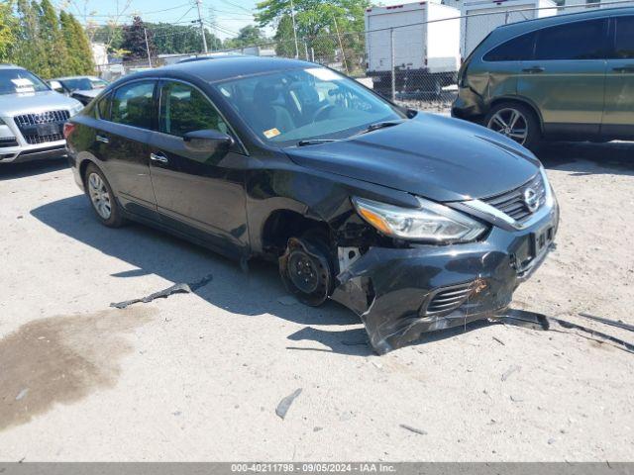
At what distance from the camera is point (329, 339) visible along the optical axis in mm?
3695

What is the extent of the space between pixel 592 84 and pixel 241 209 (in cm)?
530

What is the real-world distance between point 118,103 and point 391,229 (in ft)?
12.3

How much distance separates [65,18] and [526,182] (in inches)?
1204

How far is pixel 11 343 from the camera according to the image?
4.05 metres

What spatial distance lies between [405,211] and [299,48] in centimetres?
3322

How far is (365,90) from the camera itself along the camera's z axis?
5.32 meters

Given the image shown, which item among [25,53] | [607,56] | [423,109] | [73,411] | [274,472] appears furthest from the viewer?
[25,53]

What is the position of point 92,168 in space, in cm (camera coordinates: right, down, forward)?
(-246, -75, 621)

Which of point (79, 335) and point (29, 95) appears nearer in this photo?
point (79, 335)

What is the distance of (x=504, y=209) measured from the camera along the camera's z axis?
11.5 feet

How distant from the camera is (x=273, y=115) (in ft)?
14.4

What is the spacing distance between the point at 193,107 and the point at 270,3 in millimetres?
53391

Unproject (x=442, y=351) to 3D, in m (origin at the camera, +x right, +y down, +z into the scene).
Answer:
(0.77, 0.70, 3.48)

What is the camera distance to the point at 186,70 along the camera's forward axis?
16.0 feet

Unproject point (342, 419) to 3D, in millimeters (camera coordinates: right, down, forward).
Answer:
(133, 954, 2977)

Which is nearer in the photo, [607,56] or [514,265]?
[514,265]

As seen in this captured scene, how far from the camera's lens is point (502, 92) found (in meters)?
7.86

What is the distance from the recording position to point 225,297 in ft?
14.6

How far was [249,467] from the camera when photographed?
271 cm

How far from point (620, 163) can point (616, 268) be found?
12.2ft

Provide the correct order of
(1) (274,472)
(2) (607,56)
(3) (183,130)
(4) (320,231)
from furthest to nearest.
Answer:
(2) (607,56) → (3) (183,130) → (4) (320,231) → (1) (274,472)

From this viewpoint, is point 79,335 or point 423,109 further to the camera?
point 423,109
